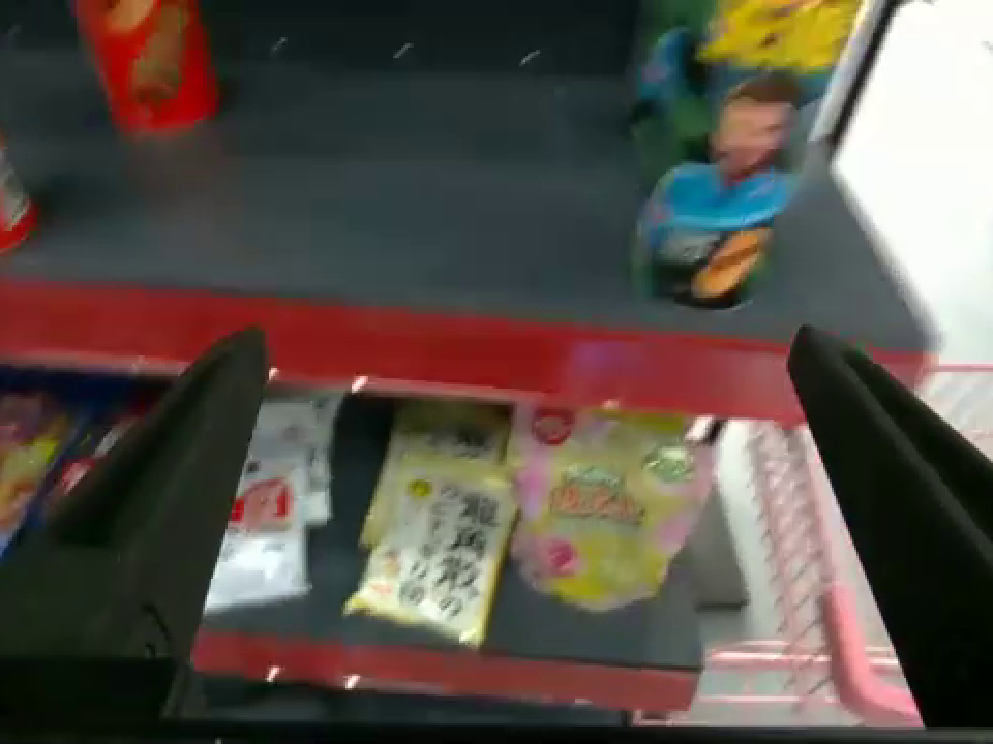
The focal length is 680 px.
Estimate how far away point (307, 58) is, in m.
0.541
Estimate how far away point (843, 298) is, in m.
0.346
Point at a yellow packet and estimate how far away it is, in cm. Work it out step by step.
Pixel: (437, 556)
Edges: (414, 624), (457, 462)
Size in the image = √((457 − 414)² + (624 − 462)²) = 168 px
Actual size ≈ 18.1 cm
Distance = focal length × actual size / size in the image = 680 × 18.1 / 168 = 73.3 cm
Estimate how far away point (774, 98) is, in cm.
25.3
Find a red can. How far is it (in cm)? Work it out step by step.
Pixel: (141, 32)
Edges: (99, 70), (206, 45)
Size in the image = √((206 − 99)² + (70 − 45)²) = 110 px
Actual size ≈ 6.7 cm
Distance = focal length × actual size / size in the image = 680 × 6.7 / 110 = 41.4 cm
